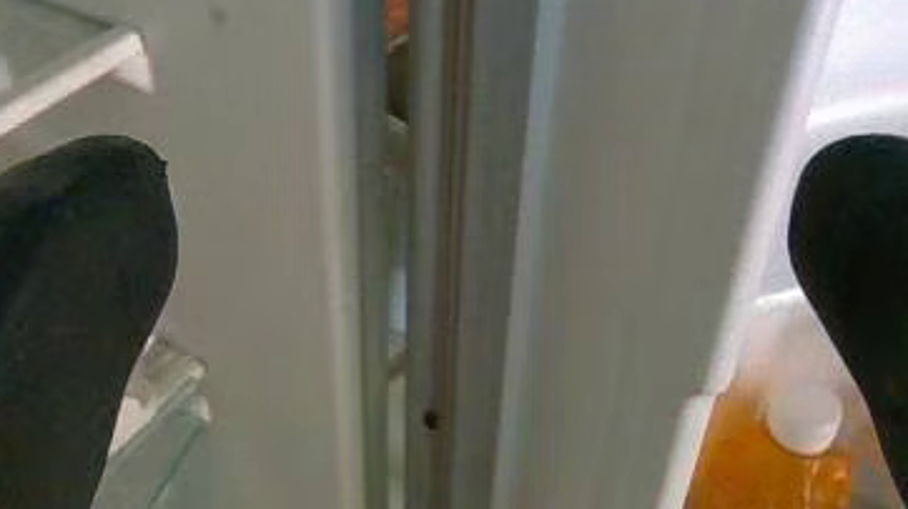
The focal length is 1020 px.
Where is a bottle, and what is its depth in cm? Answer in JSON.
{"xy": [768, 497], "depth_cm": 44.3}
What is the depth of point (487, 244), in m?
0.34
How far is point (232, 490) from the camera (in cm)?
48.2
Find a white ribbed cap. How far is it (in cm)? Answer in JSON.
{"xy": [801, 414], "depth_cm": 42.8}
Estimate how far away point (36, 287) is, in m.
0.07
